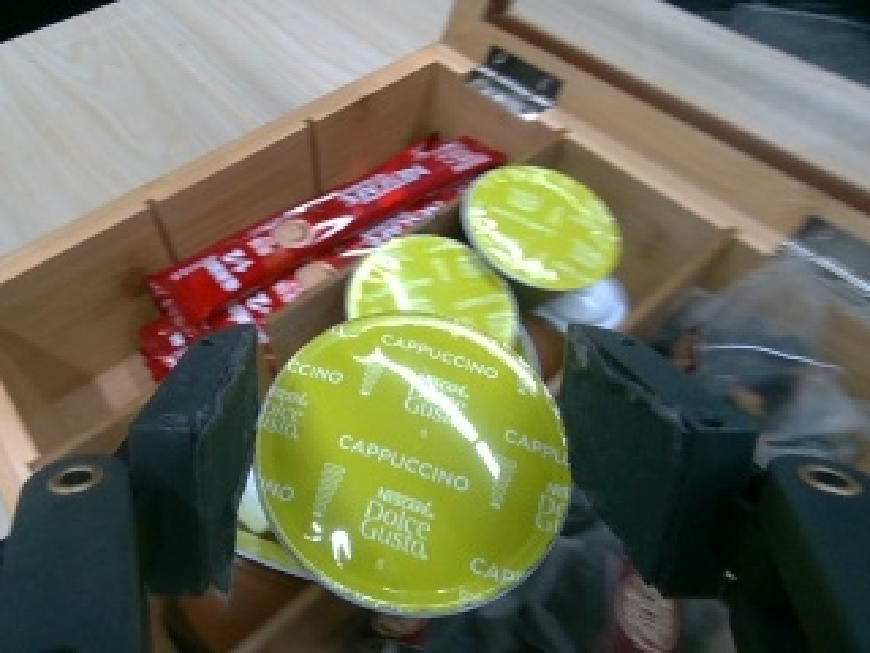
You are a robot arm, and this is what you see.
Operator: Would a camera move just long enough to touch the hinge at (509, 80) be too short to touch the lid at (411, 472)?
Robot: No.
Operator: If the camera's view of one object were obstructed by the other after lining them up, which would be doing the obstructing, the lid or the hinge?
Robot: The lid.
